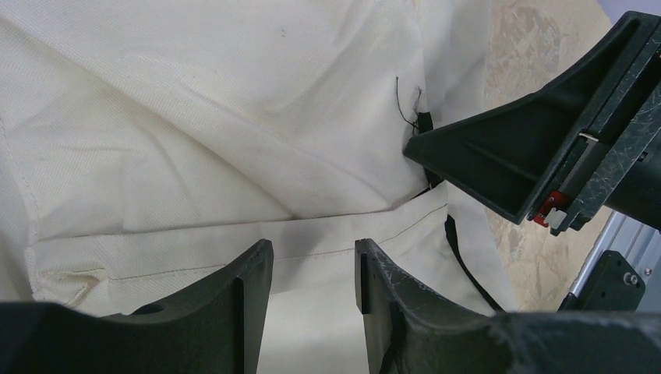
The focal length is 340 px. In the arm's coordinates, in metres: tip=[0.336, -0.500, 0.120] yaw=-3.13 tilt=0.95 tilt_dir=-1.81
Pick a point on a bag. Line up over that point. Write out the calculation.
Bag: at (196, 116)
Going straight down, the gripper lands at: (302, 241)
Gap right in the image ~ -0.052 m
Gap up in the image ~ 0.056 m
Image right, in the arm's axes = (cos(yaw), sin(yaw)) = (cos(-3.13), sin(-3.13)) = (-1.000, -0.012)
Image up, in the arm's axes = (-sin(yaw), cos(yaw)) = (0.012, -1.000)
Move = gap right * image right + gap up * image up = -0.052 * (-1.000, -0.012) + 0.056 * (0.012, -1.000) = (0.053, -0.055) m
Target = tip + move = (0.336, -0.500) + (0.053, -0.055) = (0.389, -0.555) m
Distance to move = sqrt(0.053**2 + (-0.055)**2) = 0.076 m
Lined up to begin with (within 0.02 m)? 0.076 >= 0.02, so no
